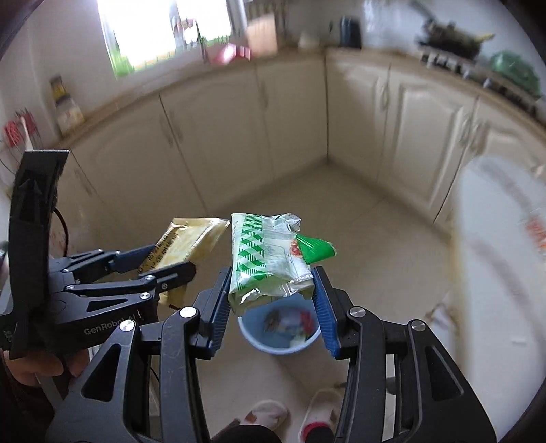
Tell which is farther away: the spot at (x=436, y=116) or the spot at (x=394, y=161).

The spot at (x=394, y=161), I'd say.

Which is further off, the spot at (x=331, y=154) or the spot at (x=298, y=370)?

That would be the spot at (x=331, y=154).

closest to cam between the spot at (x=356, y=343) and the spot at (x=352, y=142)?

The spot at (x=356, y=343) is the nearer one.

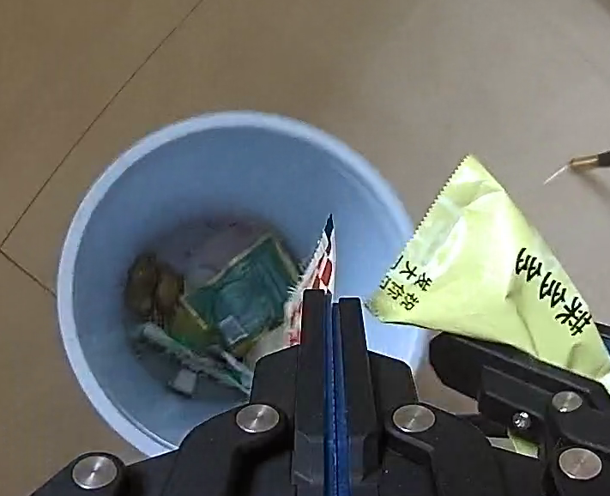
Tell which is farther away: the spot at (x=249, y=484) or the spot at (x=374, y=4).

The spot at (x=374, y=4), I'd say.

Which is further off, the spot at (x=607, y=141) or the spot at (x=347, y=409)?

That would be the spot at (x=607, y=141).

